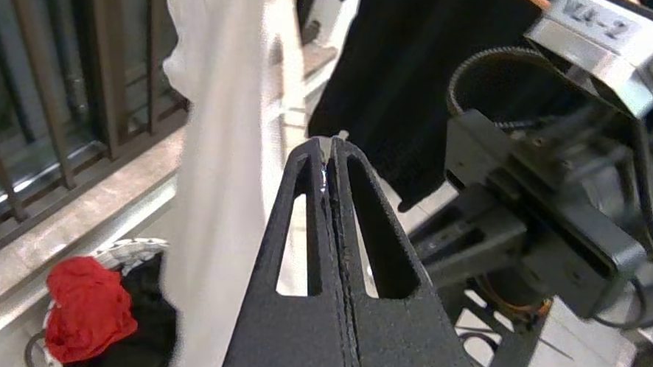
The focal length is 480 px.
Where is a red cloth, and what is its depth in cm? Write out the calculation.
Pixel: (93, 321)
Edge pixels: (72, 258), (97, 355)
Size in pixels = sqrt((97 - 72)**2 + (355 - 258)**2) = 100 px
Actual size ~ 20.4 cm
Distance from the camera = focal length * actual size / size in pixels = 480 * 20.4 / 100 = 97.9 cm
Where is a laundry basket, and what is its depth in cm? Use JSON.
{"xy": [132, 251], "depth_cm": 109.4}
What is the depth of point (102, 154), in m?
1.208
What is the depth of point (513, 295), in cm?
63.6
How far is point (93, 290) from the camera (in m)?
0.988
